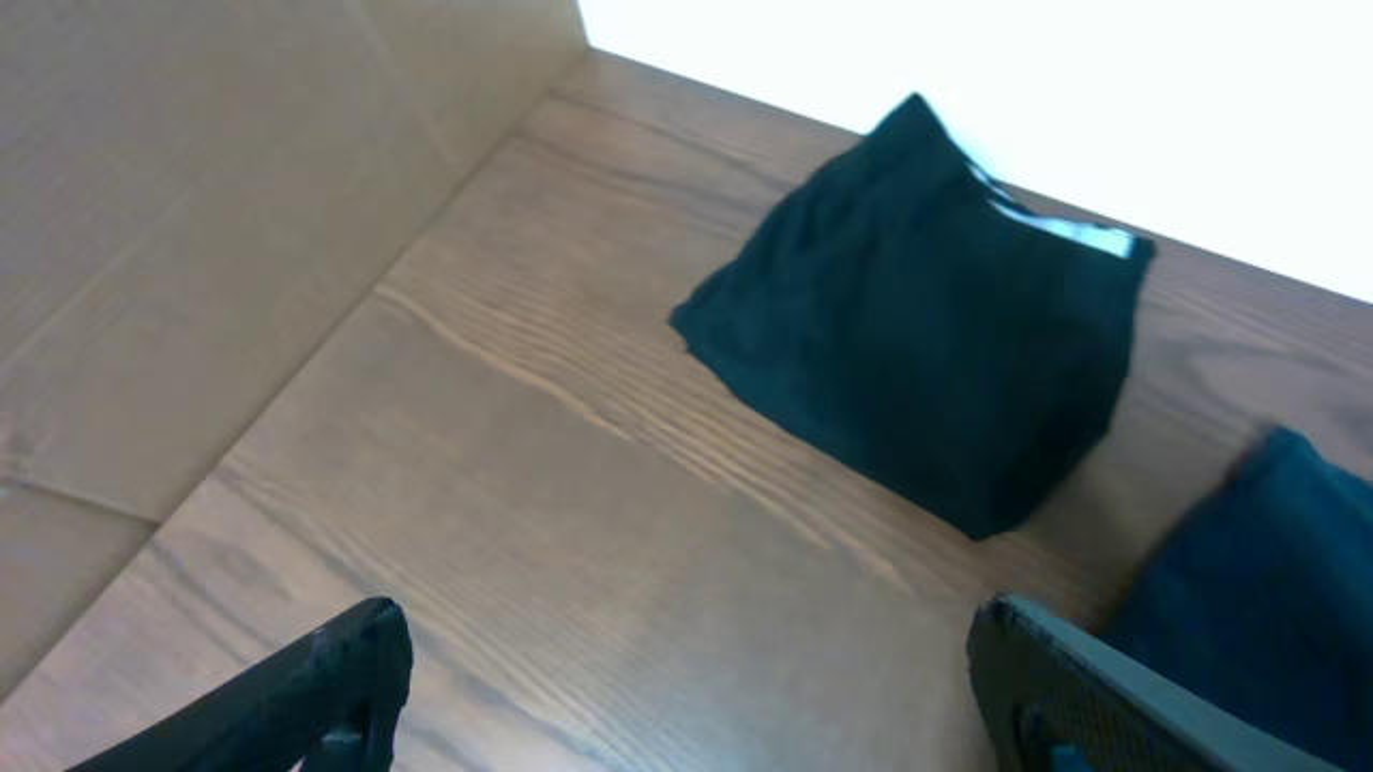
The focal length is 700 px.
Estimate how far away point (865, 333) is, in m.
0.51
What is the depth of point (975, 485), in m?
0.44
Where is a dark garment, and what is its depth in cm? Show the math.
Pixel: (912, 324)
Endpoints: (772, 212), (1106, 423)
Apparent span = sqrt((1106 - 772)^2 + (423 - 212)^2) = 395 px
True span: about 27.9 cm
Depth = focal length * true span / apparent span = 700 * 27.9 / 395 = 49.4 cm
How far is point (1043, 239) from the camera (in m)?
0.51
